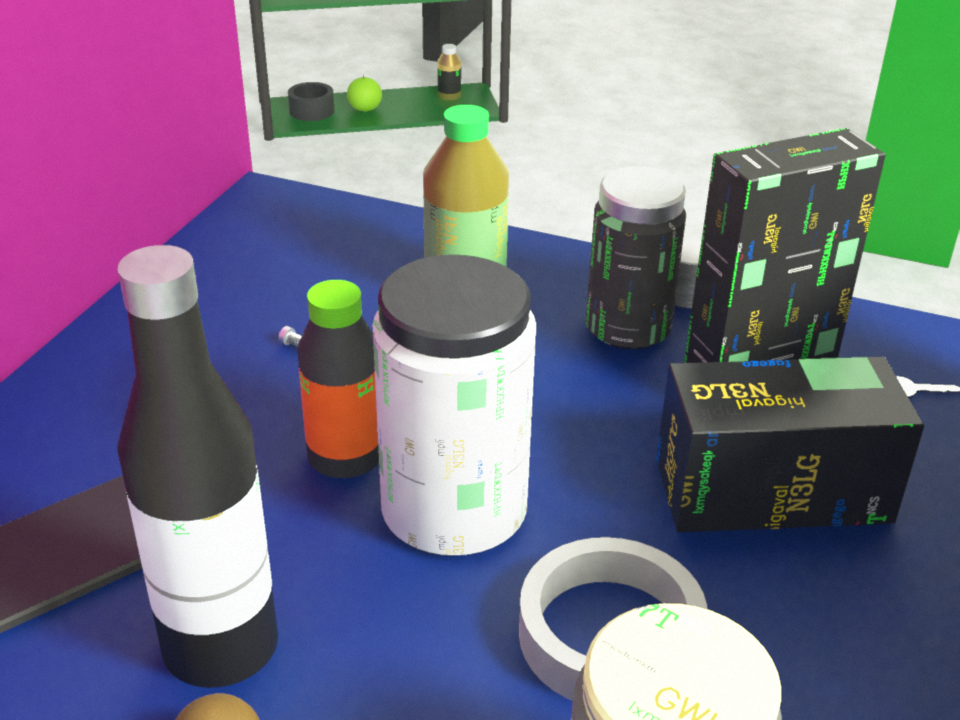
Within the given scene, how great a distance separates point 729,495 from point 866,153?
0.715 feet

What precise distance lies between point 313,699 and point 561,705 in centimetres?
12.3

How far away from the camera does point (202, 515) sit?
1.770 ft

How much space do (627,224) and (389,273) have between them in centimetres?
21.3

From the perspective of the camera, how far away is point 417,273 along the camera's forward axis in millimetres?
637

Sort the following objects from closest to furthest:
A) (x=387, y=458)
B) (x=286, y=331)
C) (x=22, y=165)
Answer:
(x=387, y=458)
(x=22, y=165)
(x=286, y=331)

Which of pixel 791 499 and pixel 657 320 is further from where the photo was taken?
pixel 657 320

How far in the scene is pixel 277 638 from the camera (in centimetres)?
63.2

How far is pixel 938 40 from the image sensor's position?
6.564 feet

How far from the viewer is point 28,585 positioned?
2.133ft

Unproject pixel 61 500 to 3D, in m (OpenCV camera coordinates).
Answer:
(-0.247, 0.083, 0.715)

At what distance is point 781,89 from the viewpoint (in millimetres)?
2851

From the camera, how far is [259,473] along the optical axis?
73.7 cm

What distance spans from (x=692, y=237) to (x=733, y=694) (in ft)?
6.220

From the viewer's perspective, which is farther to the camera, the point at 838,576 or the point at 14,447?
the point at 14,447

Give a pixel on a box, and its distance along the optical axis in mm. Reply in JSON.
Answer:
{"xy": [782, 248], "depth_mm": 724}

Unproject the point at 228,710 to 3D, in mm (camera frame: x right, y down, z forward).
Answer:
(-114, 158, 547)

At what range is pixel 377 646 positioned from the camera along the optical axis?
630 mm
